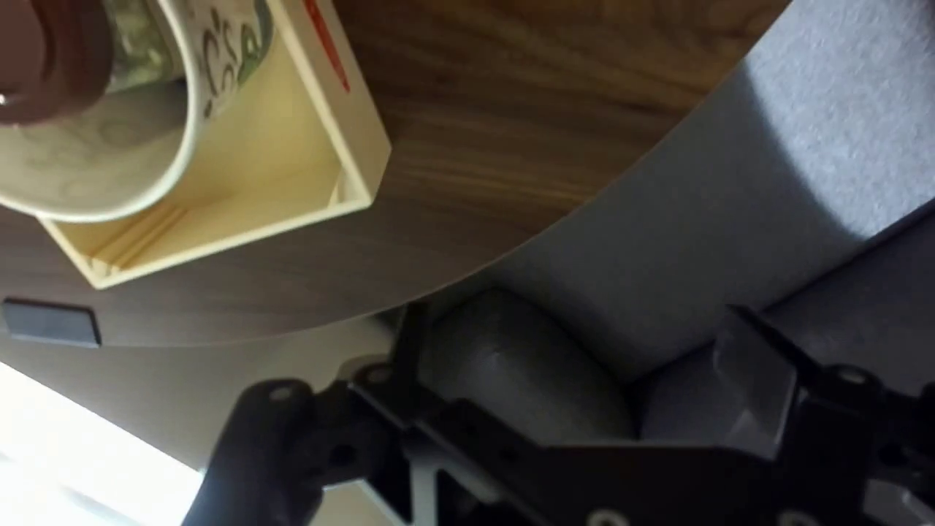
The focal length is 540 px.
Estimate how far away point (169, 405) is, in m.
0.683
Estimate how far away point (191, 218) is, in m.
0.270
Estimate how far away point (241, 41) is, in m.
0.180
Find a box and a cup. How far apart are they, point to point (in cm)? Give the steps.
Box: at (287, 166), depth ~ 27.1 cm
Cup: at (92, 163), depth ~ 16.6 cm
Difference in the image plane ~ 3.0 cm
Depth difference = 27.1 - 16.6 = 10.5 cm
Distance = sqrt(difference in the image plane**2 + depth difference**2) = sqrt(3.0**2 + 10.5**2) = 10.9 cm
